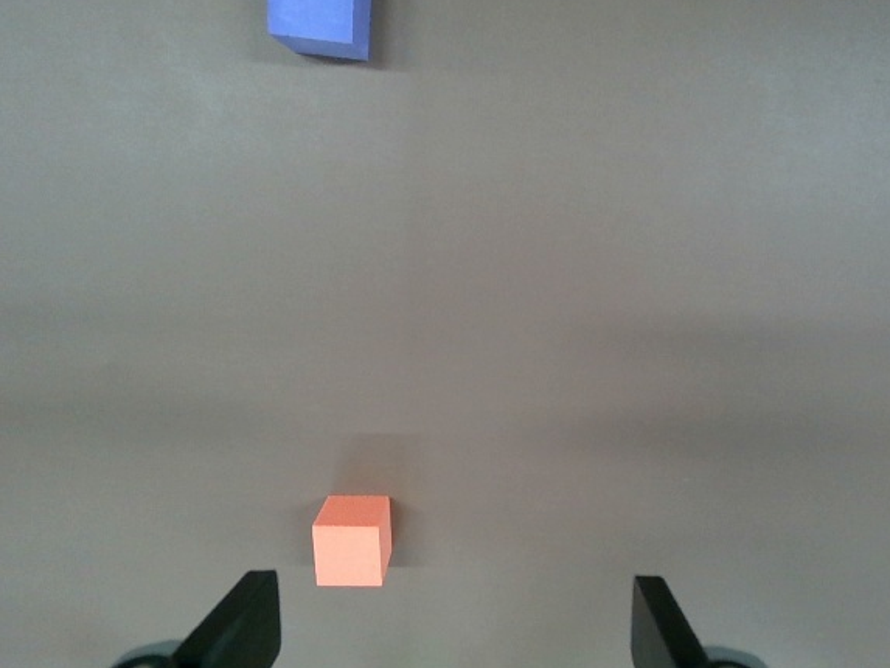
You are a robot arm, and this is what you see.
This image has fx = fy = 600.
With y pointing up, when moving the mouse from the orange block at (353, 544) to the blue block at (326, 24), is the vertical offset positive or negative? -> positive
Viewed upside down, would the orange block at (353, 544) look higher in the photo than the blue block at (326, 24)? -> yes
